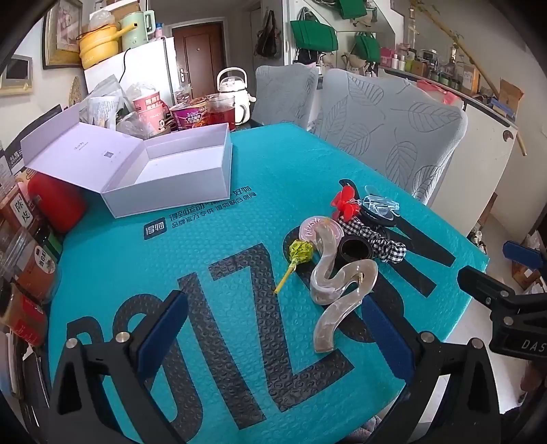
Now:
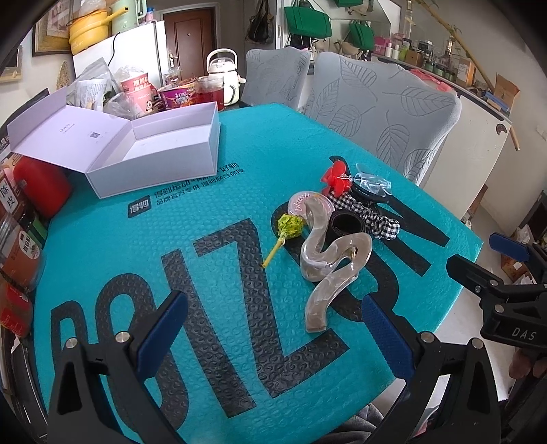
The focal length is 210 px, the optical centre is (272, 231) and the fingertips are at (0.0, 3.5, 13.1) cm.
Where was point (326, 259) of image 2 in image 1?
[334, 285]
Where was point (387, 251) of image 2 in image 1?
[394, 274]
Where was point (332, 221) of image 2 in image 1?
[341, 247]
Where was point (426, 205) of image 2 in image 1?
[433, 225]
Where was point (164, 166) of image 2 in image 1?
[178, 189]
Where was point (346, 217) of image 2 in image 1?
[354, 243]
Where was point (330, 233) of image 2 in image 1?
[339, 259]
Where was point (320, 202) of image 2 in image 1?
[329, 229]
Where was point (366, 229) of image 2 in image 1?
[374, 253]
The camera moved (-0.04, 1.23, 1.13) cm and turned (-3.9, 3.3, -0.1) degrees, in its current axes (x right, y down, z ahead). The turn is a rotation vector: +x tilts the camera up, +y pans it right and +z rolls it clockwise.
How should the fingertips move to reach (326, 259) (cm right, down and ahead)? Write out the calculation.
Same point in image 1: (334, 285)
Lens distortion: too large to triangulate
Depth by eye ≈ 16.5 cm
Right of the camera = (x - centre x) · depth / focal length = (326 - 272) · 16.5 / 210 = 4.2 cm
Down from the camera = (y - centre y) · depth / focal length = (259 - 231) · 16.5 / 210 = 2.2 cm
From the fingertips = (right, down, depth) - fingertips = (4.2, 2.2, 16.5) - (0.0, 3.5, 13.1) = (4.2, -1.3, 3.4) cm
Between the fingers? no
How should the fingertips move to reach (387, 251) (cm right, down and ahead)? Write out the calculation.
Same point in image 1: (394, 274)
Lens distortion: too large to triangulate
Depth by eye ≈ 21.0 cm
Right of the camera ≈ 12.9 cm
Down from the camera ≈ 2.3 cm
From the fingertips = (right, down, depth) - fingertips = (12.9, 2.3, 21.0) - (0.0, 3.5, 13.1) = (12.9, -1.2, 7.9) cm
Between the fingers? no
